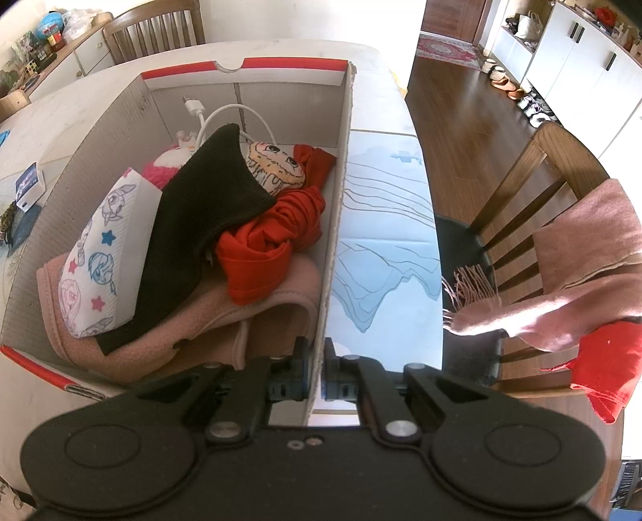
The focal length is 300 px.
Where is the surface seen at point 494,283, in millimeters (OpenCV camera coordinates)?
(394, 20, 565)

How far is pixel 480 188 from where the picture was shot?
46.63 inches

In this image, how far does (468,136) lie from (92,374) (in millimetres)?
1750

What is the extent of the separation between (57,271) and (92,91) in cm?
54.5

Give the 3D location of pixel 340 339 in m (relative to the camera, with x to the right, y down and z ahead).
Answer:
(0.021, 0.049, 0.222)

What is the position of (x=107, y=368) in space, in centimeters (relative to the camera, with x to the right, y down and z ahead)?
(-12.4, 5.7, 14.3)

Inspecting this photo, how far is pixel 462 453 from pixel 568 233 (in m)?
0.484

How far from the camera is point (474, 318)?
0.486m

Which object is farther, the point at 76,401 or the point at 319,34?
the point at 319,34

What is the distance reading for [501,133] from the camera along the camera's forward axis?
4.547ft

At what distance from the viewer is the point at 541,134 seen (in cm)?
35.9

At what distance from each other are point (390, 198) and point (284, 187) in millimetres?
111

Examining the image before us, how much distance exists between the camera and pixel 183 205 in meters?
0.157

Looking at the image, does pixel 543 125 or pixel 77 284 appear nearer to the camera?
pixel 77 284

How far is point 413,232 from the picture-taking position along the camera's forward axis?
25.9cm

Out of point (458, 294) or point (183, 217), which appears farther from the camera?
point (458, 294)

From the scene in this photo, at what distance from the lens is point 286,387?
3.45 inches

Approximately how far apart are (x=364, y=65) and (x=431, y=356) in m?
0.422

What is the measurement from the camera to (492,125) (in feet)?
4.625

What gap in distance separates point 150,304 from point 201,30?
1.164 meters

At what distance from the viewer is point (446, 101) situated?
4.843ft

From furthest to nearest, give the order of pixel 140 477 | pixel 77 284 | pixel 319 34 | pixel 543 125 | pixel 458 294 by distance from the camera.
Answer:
pixel 319 34 > pixel 458 294 > pixel 543 125 > pixel 77 284 > pixel 140 477

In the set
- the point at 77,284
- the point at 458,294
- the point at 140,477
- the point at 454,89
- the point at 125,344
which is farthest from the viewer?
the point at 454,89
